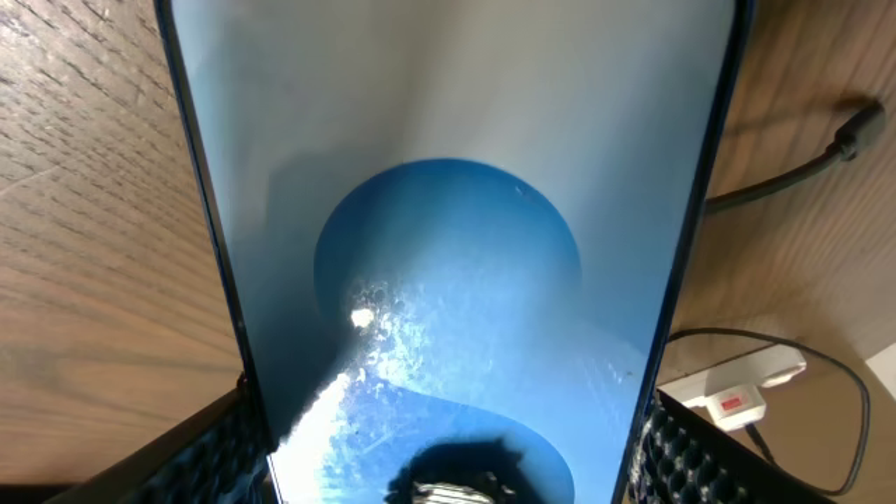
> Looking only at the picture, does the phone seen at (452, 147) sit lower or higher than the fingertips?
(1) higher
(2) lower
(1) higher
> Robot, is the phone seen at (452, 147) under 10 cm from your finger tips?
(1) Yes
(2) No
(1) Yes
